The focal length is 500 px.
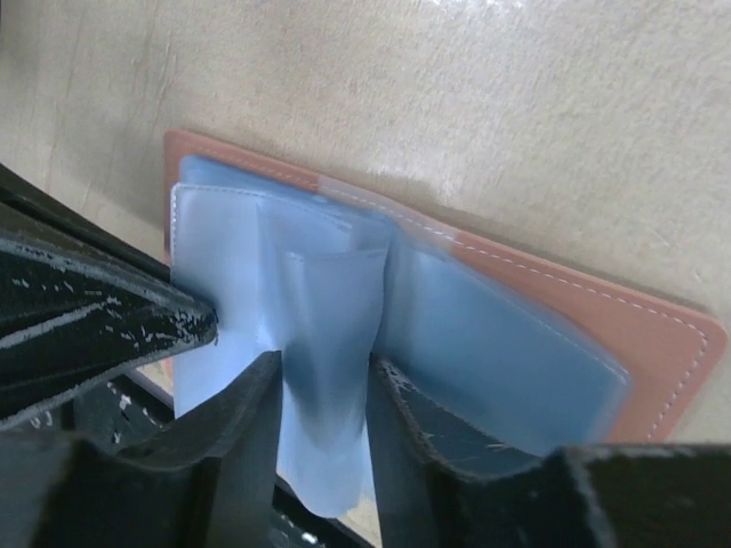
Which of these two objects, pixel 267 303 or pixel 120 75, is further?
pixel 120 75

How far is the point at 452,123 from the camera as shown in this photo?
0.120 meters

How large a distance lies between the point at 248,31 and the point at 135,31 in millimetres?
47

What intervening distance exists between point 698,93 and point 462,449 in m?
0.080

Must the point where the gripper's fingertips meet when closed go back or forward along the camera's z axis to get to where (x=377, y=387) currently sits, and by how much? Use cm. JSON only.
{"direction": "back", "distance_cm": 3.2}

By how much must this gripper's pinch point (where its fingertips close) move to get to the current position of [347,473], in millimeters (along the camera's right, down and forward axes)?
(7, 34, 8)

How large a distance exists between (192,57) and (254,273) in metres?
0.069

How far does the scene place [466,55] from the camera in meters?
0.113

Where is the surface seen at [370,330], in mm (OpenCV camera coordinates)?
(1, 16, 137)

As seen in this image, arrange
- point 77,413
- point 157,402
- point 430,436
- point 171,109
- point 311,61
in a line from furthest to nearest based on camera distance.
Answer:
1. point 77,413
2. point 157,402
3. point 171,109
4. point 311,61
5. point 430,436

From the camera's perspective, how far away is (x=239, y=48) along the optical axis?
0.140 meters

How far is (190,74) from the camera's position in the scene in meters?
0.151

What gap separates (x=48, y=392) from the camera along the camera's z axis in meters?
0.122

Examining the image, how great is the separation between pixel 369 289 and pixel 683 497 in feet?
0.334

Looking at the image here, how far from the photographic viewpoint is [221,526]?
62 mm

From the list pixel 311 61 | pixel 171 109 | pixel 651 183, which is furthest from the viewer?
pixel 171 109

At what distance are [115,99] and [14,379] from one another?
103mm

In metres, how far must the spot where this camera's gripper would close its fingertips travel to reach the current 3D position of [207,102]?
0.090

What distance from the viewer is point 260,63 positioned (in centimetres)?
13.8

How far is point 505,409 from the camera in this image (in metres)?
0.129

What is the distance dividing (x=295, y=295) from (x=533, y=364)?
0.063 metres

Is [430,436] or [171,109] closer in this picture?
[430,436]

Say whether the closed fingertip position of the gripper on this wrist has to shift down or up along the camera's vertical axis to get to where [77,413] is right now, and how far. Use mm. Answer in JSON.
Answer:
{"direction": "down", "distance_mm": 49}

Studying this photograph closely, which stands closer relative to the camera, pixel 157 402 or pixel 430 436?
pixel 430 436

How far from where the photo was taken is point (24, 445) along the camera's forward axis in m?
0.031

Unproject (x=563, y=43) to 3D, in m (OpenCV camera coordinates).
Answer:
(0.040, -0.047, 0.104)

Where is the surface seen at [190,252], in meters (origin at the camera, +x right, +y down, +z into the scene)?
(-0.053, -0.006, 0.146)
